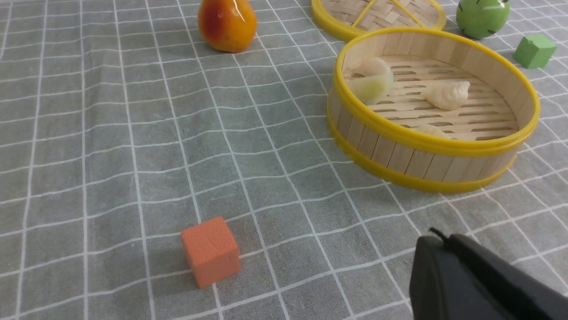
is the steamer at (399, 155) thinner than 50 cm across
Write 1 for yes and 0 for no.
1

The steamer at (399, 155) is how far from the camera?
~38.8 cm

